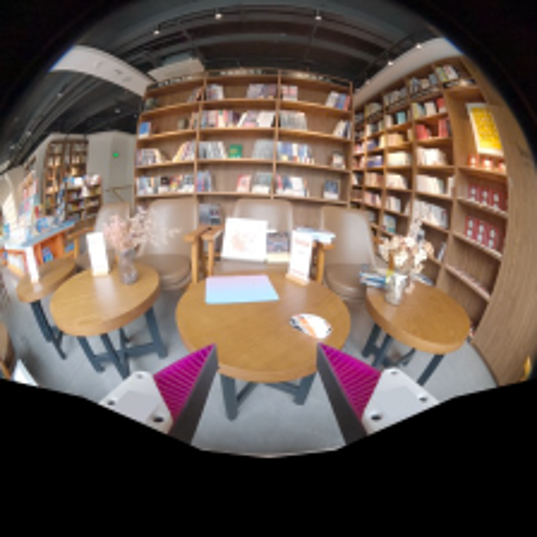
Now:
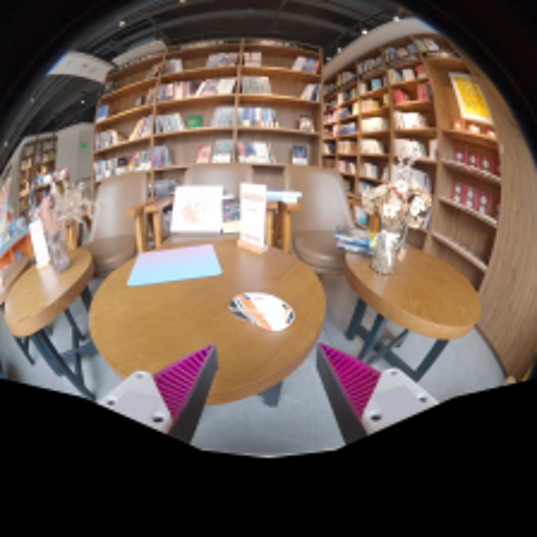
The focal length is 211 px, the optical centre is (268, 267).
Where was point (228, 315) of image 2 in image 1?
[289, 327]
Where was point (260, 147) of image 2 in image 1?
[296, 181]
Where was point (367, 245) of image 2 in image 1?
[384, 281]
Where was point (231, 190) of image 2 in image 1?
[274, 225]
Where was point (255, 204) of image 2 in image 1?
[303, 249]
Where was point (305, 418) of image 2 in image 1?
[325, 415]
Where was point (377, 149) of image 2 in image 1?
[401, 184]
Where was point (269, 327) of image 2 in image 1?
[316, 335]
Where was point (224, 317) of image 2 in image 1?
[286, 329]
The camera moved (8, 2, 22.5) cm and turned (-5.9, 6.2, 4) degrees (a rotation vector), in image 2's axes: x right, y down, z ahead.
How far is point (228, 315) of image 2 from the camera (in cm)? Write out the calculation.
Same point in image 1: (289, 327)
Lens distortion: small
Corrected for the turn = (289, 327) rotated by (5.9, -6.2, -4) degrees = (269, 303)
Disparity in x = 269 − 228 = 41 px
Pixels from centre = 269 − 268 = 1 px
Depth = (focal length × move right − pixels from centre × move ahead) / disparity = (211 × 8 − 1 × 22.5) / 41 = (1688 − 22.5) / 41 = 1665.5 / 41 = 40.6 cm
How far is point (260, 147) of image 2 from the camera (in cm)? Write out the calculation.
Same point in image 1: (296, 181)
Lens distortion: too large to triangulate
Estimated depth ≈ 180.5 cm
